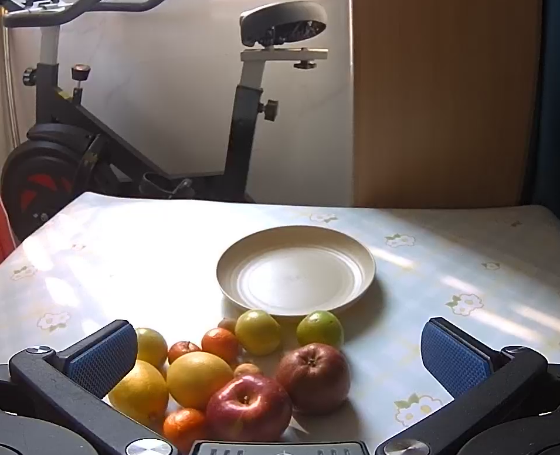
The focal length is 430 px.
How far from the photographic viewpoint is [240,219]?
0.698 metres

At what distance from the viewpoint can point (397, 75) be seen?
0.631 m

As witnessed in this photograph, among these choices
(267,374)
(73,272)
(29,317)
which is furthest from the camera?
(73,272)

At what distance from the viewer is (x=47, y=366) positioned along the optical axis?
81 millimetres

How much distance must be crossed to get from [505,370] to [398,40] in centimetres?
62.6

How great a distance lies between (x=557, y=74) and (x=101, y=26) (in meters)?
1.277

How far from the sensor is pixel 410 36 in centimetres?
59.8

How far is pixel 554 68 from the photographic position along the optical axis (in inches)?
22.28

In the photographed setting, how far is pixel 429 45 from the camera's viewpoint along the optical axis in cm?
60.0

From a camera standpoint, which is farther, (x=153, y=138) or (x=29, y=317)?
(x=153, y=138)

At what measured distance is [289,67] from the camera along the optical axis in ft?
3.994

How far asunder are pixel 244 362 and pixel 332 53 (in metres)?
1.000

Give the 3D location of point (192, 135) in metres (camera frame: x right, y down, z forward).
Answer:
(-0.278, -0.291, 1.358)

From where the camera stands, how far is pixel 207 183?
1.114 meters

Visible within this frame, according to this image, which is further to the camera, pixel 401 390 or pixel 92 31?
pixel 92 31

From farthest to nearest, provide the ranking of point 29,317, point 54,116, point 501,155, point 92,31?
point 92,31 → point 54,116 → point 501,155 → point 29,317

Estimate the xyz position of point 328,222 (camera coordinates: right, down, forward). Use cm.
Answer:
(7.5, -0.8, 67.4)

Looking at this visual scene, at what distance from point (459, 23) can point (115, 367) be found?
0.661 meters

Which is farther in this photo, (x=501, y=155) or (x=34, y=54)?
(x=34, y=54)

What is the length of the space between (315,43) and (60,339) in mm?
1007

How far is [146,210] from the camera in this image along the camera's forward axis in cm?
74.7

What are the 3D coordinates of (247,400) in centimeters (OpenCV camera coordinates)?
(-2.5, 13.6, 32.6)

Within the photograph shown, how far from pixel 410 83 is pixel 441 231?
0.763 feet
